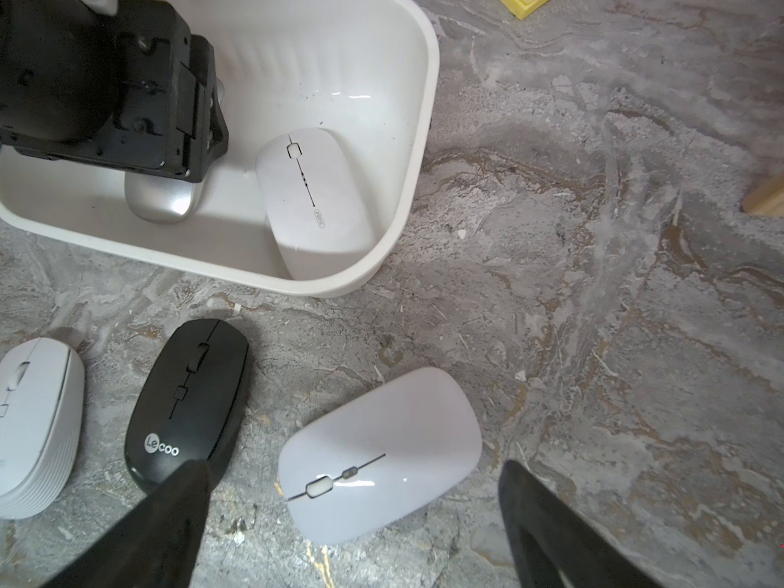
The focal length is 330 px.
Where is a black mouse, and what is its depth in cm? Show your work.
Location: (187, 413)
Endpoints: (140, 392), (240, 424)
Apparent span = √((240 - 140)² + (424 - 392)²) = 105 px
Actual span ≈ 5.8 cm
Distance from the camera = focal length × actual span / apparent span = 330 × 5.8 / 105 = 18.2 cm
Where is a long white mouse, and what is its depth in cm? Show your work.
Location: (318, 217)
Endpoints: (268, 219), (356, 186)
Apparent span = √((356 - 268)² + (219 - 186)²) = 94 px
Actual span ≈ 5.7 cm
Distance from the camera = focal length × actual span / apparent span = 330 × 5.7 / 94 = 20.0 cm
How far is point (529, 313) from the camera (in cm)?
19.8
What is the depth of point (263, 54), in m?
0.235
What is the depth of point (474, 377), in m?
0.194
